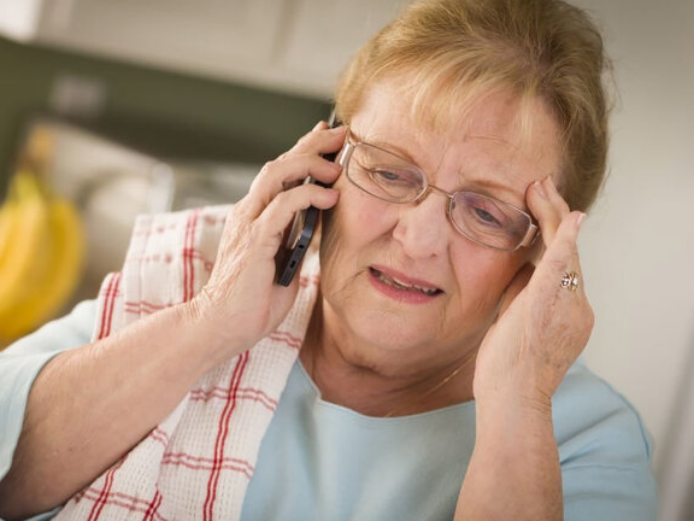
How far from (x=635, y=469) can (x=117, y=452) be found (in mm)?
615

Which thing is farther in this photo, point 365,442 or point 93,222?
point 93,222

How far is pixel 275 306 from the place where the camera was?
1.15 m

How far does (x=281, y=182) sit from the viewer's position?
3.76 feet

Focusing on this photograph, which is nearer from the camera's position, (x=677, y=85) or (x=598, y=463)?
(x=598, y=463)

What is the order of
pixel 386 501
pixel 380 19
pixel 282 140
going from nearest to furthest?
pixel 386 501, pixel 380 19, pixel 282 140

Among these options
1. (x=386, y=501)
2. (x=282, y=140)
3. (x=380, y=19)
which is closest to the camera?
(x=386, y=501)

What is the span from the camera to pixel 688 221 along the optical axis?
2115 mm

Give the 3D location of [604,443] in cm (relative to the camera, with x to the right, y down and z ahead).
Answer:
(31, 22, 110)

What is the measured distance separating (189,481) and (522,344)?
0.42 metres

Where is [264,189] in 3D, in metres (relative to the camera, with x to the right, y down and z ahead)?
(-0.10, -0.09, 1.14)

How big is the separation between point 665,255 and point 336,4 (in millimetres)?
980

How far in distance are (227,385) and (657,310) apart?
1348 mm

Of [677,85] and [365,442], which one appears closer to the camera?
[365,442]

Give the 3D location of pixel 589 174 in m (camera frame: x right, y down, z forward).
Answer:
(0.31, -0.11, 1.18)

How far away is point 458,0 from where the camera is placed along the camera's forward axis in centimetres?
115

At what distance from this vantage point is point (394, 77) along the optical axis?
1.13 meters

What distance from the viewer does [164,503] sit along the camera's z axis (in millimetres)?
1086

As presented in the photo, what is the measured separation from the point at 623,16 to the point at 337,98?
1.16 m

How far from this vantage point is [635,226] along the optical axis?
2164mm

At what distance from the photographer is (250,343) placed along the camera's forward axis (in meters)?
1.12

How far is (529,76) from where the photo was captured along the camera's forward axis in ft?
3.57

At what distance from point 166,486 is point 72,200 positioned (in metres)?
1.30
